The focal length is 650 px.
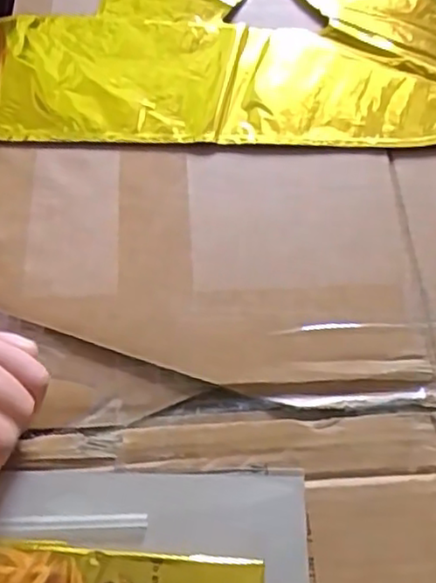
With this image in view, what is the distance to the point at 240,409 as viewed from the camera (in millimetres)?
342

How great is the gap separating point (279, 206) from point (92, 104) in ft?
0.46

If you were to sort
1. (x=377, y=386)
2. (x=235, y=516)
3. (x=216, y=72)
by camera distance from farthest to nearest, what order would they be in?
1. (x=216, y=72)
2. (x=377, y=386)
3. (x=235, y=516)

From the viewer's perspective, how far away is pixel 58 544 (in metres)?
0.31

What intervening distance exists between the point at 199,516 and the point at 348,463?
7.7 cm

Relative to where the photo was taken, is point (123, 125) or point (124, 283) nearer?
point (124, 283)

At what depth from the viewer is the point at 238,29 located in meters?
0.45

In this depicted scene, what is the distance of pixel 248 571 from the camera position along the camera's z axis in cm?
30.0

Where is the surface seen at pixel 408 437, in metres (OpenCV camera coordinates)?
(0.096, 0.072, 0.340)

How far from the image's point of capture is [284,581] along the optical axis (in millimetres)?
300

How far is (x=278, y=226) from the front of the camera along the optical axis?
386mm

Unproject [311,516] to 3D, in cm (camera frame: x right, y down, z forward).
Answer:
(4.4, 10.5, 32.0)

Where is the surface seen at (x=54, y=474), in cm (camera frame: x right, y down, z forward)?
(-7.8, 8.6, 32.3)

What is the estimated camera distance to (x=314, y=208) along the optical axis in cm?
39.3

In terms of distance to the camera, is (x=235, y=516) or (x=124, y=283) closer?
(x=235, y=516)

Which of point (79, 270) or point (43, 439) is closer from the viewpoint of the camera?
point (43, 439)

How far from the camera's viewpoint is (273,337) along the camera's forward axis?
35.8cm

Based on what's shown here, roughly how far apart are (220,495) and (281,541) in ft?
0.11

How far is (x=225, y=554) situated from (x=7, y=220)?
0.21m

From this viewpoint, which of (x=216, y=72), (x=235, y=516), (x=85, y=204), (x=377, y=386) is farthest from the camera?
(x=216, y=72)

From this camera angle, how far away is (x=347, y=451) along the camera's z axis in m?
0.33

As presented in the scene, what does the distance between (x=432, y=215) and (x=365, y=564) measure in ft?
0.66

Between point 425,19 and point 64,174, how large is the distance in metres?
0.30
